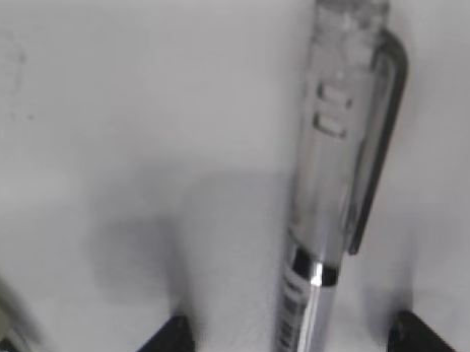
Query: Work out how much the end effector should move sideways and vertically to point at the pen @ 355,76. Measure in centimeters. No need to be exact. Reply in plain English.
Result: You'd go 1 cm right and 6 cm up.
